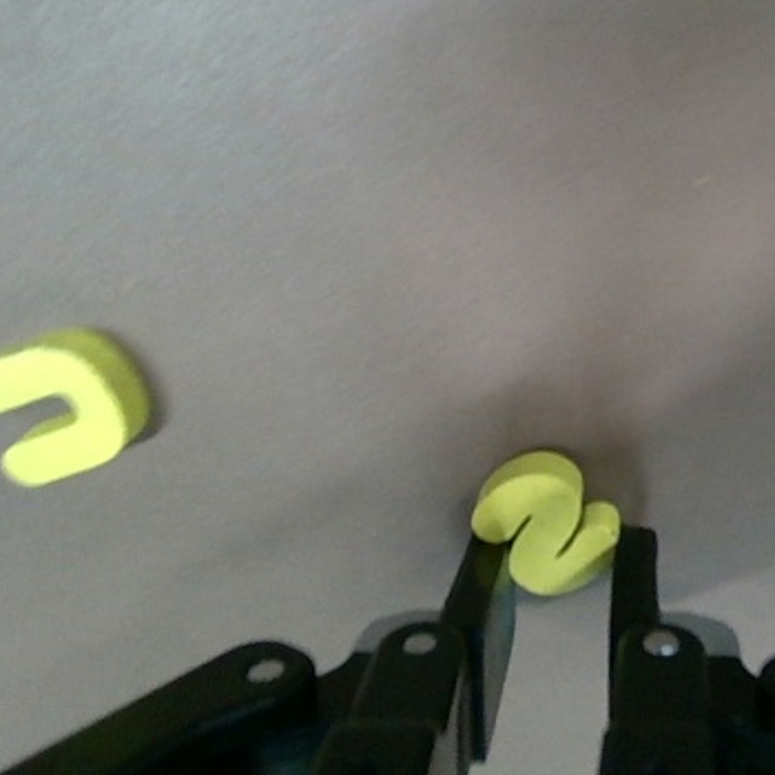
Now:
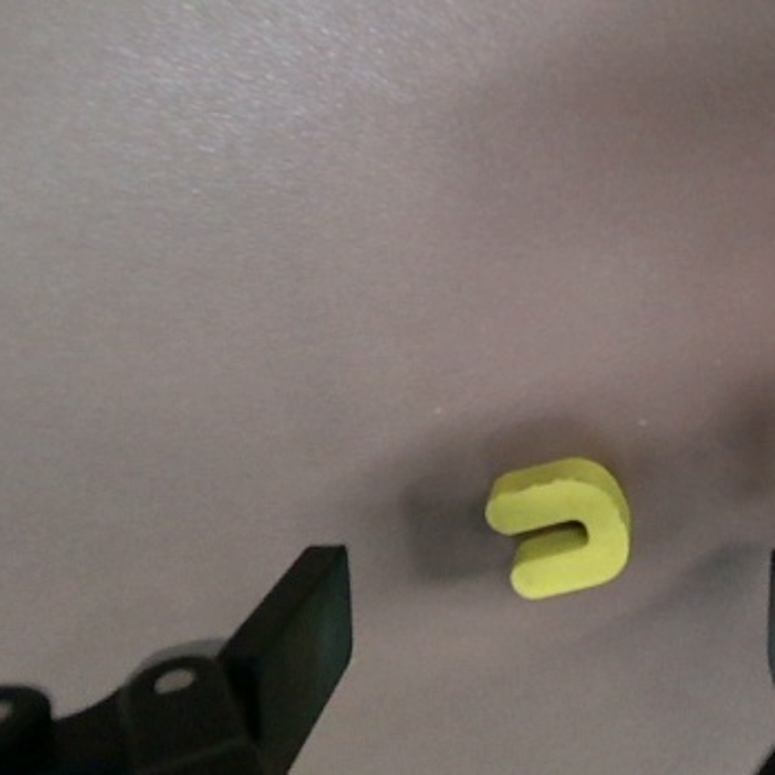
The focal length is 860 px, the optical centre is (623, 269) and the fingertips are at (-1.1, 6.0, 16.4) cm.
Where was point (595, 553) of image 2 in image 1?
[83, 432]
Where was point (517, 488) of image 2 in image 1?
out of view
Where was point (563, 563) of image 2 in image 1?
[53, 444]
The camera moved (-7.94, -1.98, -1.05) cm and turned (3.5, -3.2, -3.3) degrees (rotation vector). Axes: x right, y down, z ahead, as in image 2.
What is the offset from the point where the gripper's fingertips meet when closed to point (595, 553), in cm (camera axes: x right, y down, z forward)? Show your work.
Same point in image 1: (83, 432)
Lens distortion: small
Without the rotation = (83, 432) rotated by (-3.5, 3.2, 3.3) degrees = (132, 451)
Parallax in x = 132 − 595 = -463 px
Pixels from centre = 132 − 623 = -491 px
Depth = (focal length × move right − pixels from centre × move ahead) ÷ parallax = (860 × (-7.94) − (-491) × (-1.05)) ÷ (-463) = (-6828.4 − 515.55) ÷ (-463) = -7343.95 ÷ (-463) = 15.9 cm
Right of the camera = (x − centre x) × depth ÷ focal length = (595 − 623) × 15.9 ÷ 860 = -0.5 cm
Down from the camera = (y − centre y) × depth ÷ focal length = (553 − 269) × 15.9 ÷ 860 = 5.3 cm
From the fingertips = (right, down, depth) − fingertips = (-0.5, 5.3, 15.9) − (-1.1, 6.0, 16.4) = (0.6, -0.7, -0.5) cm
Would closing now pinch that exact spot? yes
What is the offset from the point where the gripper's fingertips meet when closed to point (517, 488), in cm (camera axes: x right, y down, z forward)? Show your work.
Same point in image 1: out of view, so can't triangulate
Estimated depth ≈ 15.5 cm
Right of the camera = (x − centre x) × depth ÷ focal length = (517 − 623) × 15.5 ÷ 860 = -1.9 cm
Down from the camera = (y − centre y) × depth ÷ focal length = (488 − 269) × 15.5 ÷ 860 = 3.9 cm
From the fingertips = (right, down, depth) − fingertips = (-1.9, 3.9, 15.5) − (-1.1, 6.0, 16.4) = (-0.8, -2.1, -0.9) cm
Would closing now pinch that exact spot? no
